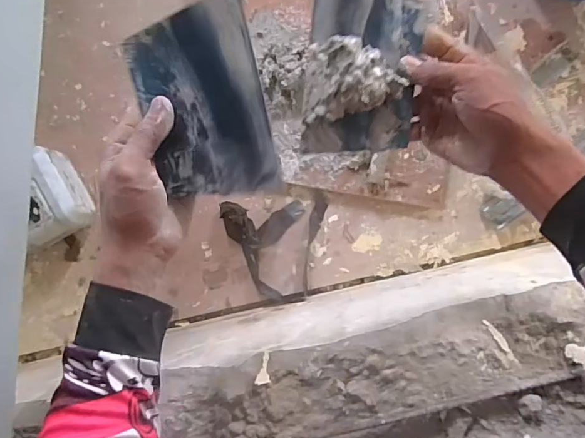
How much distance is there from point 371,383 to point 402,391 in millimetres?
34

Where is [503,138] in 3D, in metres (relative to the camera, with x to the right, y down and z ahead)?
(0.166, -0.064, 0.352)

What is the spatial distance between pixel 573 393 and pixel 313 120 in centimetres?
38.6

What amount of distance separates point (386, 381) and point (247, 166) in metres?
0.30

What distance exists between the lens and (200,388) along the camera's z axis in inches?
19.53

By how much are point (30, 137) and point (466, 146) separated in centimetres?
45.6

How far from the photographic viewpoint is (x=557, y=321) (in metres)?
0.47

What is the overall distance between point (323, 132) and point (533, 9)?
0.57 metres

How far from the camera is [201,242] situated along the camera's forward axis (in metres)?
0.77

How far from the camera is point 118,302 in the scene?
324mm

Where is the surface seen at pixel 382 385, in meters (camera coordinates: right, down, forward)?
(0.098, 0.184, 0.483)

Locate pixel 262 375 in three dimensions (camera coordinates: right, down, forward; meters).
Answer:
(-0.034, 0.177, 0.489)

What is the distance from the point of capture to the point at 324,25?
36.3 cm

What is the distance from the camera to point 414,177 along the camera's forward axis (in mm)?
734

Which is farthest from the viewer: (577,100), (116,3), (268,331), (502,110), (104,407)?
(116,3)

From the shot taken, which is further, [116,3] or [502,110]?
[116,3]

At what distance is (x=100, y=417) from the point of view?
298mm

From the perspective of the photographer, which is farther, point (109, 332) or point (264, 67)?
point (264, 67)

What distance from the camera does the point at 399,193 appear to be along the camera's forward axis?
2.390ft

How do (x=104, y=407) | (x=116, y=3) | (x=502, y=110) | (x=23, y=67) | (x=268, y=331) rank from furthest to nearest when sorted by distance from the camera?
(x=116, y=3) → (x=268, y=331) → (x=23, y=67) → (x=502, y=110) → (x=104, y=407)

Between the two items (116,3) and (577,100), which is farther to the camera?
(116,3)

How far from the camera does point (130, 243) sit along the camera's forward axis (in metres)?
0.32

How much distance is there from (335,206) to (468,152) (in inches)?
15.24
